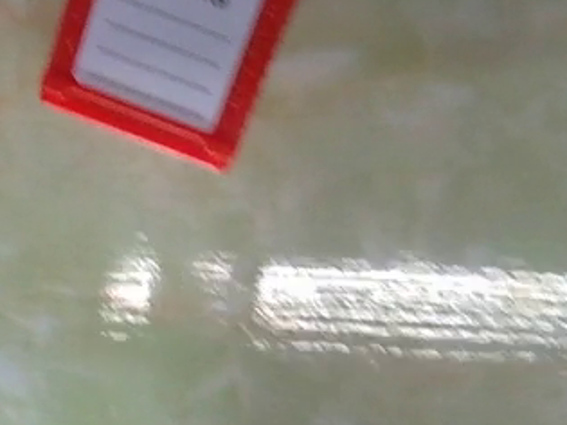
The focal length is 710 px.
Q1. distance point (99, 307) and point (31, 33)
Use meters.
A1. 0.065 meters

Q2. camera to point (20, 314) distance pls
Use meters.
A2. 0.168 meters

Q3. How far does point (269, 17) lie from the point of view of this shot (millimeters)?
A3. 123 millimeters

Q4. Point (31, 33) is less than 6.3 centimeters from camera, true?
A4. no

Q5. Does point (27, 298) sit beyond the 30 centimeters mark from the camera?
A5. no

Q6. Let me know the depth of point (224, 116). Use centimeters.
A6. 12.9 centimeters

